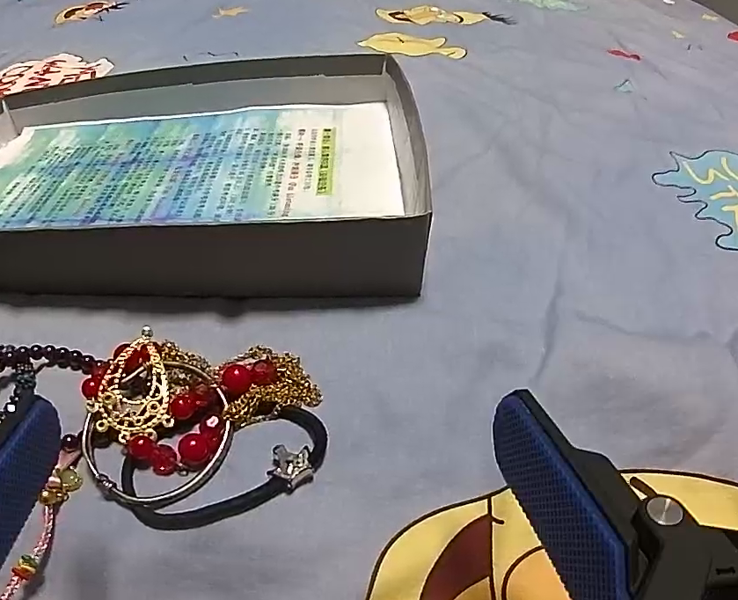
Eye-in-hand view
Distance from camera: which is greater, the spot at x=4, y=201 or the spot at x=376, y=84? spot at x=376, y=84
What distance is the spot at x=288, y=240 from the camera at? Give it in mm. 185
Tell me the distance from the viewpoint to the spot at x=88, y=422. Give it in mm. 153
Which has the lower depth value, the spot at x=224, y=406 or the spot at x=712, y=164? spot at x=224, y=406
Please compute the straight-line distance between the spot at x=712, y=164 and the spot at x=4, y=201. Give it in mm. 449
